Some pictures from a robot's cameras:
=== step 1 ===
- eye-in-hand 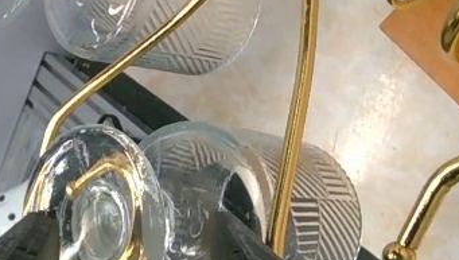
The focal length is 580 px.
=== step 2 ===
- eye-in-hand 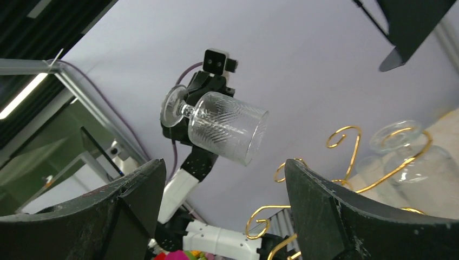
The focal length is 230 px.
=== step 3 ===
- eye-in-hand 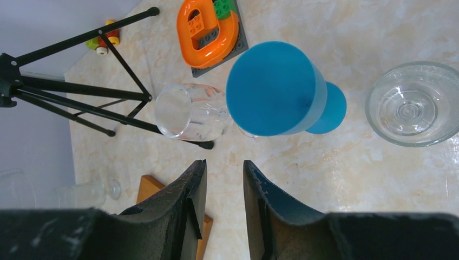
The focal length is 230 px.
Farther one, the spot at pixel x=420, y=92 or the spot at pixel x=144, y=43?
the spot at pixel x=144, y=43

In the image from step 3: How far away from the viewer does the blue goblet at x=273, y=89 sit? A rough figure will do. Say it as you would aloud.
twenty-three centimetres

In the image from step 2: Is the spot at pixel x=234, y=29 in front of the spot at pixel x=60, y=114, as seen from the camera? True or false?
true

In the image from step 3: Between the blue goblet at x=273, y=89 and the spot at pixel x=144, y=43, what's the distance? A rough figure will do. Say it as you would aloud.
forty-five centimetres

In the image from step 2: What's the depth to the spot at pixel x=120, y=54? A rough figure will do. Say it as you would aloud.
seventy-eight centimetres

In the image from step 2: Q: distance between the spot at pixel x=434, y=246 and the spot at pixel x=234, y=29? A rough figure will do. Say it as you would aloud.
seventy-seven centimetres

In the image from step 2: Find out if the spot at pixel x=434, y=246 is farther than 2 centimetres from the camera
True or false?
true

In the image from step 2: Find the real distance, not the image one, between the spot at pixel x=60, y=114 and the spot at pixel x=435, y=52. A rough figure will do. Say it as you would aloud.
four hundred four centimetres

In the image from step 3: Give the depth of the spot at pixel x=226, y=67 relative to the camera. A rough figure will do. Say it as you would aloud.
forty-three centimetres

